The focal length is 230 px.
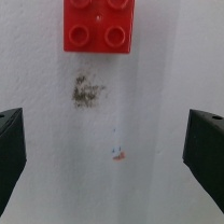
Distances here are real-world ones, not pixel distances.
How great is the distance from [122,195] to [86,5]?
0.455 feet

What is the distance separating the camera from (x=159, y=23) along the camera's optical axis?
0.145 metres

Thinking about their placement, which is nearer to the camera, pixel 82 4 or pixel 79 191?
pixel 82 4

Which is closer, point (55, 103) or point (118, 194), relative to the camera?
point (55, 103)

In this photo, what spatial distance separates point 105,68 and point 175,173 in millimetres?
93

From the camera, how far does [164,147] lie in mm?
171

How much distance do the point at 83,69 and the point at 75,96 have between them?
0.061ft

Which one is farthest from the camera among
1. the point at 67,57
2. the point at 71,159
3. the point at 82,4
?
the point at 71,159

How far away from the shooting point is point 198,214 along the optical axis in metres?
0.191

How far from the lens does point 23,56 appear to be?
0.477 ft

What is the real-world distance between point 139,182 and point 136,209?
25 millimetres

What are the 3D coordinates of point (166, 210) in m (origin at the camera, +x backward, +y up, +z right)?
(-0.189, -0.077, 0.042)

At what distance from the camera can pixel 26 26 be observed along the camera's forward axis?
0.459ft

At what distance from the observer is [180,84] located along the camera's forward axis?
0.158m

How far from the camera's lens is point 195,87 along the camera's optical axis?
15.9cm

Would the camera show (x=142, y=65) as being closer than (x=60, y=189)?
Yes

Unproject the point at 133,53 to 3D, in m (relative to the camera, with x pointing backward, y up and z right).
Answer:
(-0.150, 0.037, 0.013)

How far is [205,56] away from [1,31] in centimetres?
12.9

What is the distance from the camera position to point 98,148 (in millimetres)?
168

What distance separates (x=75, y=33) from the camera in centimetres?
10.4

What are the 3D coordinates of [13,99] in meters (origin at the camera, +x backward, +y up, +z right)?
(-0.154, 0.009, -0.068)

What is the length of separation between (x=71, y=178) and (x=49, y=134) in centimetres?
3.9

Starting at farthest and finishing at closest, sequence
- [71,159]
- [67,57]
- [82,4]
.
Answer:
[71,159]
[67,57]
[82,4]
